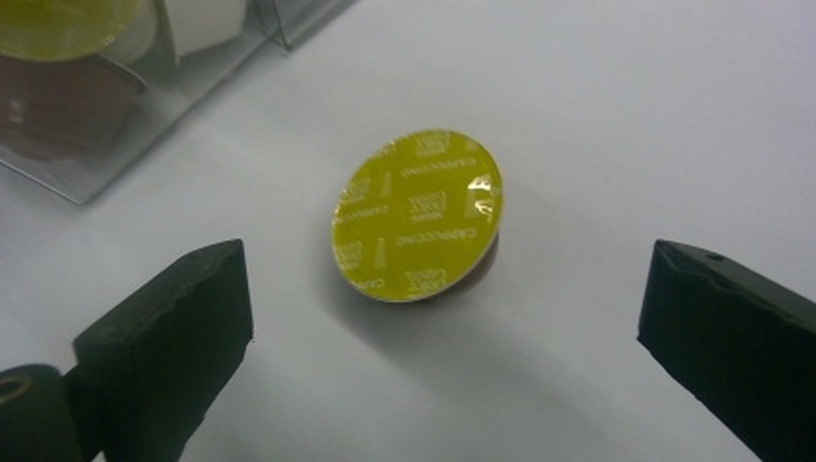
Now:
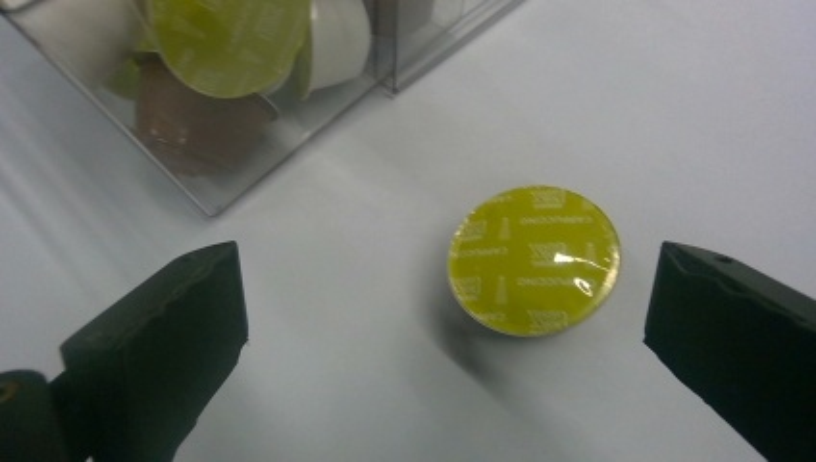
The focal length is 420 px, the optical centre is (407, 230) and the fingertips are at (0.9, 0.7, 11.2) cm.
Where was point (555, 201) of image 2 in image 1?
[439, 145]
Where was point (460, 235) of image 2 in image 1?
[345, 198]
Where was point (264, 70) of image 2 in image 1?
[96, 24]
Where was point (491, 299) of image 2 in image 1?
[371, 264]
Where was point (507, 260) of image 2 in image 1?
[387, 219]
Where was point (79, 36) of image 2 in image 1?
out of view
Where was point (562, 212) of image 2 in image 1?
[445, 157]
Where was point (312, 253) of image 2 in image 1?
[198, 234]
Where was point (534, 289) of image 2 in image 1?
[412, 248]
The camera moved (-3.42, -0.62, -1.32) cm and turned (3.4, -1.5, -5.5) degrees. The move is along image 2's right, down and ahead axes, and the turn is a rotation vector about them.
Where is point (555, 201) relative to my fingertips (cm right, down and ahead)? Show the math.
Match in image 1: (439, 145)
Lens distortion: small
Without the rotation = (439, 145) rotated by (-3.4, 1.5, 5.5) degrees = (456, 174)
Parallax in x = 456 - 555 = -99 px
Pixels from centre = 456 - 407 = 49 px
Depth = (focal length * move right - pixels from centre * move ahead) / parallax = (420 * (-3.42) - 49 * (-1.32)) / (-99) = (-1436.4 - (-64.68)) / (-99) = -1371.72 / (-99) = 13.9 cm
Right of the camera = (x - centre x) * depth / focal length = (555 - 407) * 13.9 / 420 = 4.9 cm
Down from the camera = (y - centre y) * depth / focal length = (201 - 230) * 13.9 / 420 = -1.0 cm
From the fingertips = (right, down, depth) - fingertips = (4.9, -1.0, 13.9) - (0.9, 0.7, 11.2) = (4.0, -1.7, 2.7) cm
If I closed now, would that point be between the fingertips? no
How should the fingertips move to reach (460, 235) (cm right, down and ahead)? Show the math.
Match in image 1: (345, 198)
Lens distortion: small
Without the rotation = (345, 198) rotated by (-3.4, 1.5, 5.5) degrees = (358, 218)
Parallax in x = 358 - 460 = -102 px
Pixels from centre = 358 - 407 = -49 px
Depth = (focal length * move right - pixels from centre * move ahead) / parallax = (420 * (-3.42) - (-49) * (-1.32)) / (-102) = (-1436.4 - 64.68) / (-102) = -1501.08 / (-102) = 14.7 cm
Right of the camera = (x - centre x) * depth / focal length = (460 - 407) * 14.7 / 420 = 1.9 cm
Down from the camera = (y - centre y) * depth / focal length = (235 - 230) * 14.7 / 420 = 0.2 cm
From the fingertips = (right, down, depth) - fingertips = (1.9, 0.2, 14.7) - (0.9, 0.7, 11.2) = (1.0, -0.5, 3.5) cm
If I closed now, would that point be between the fingertips? no
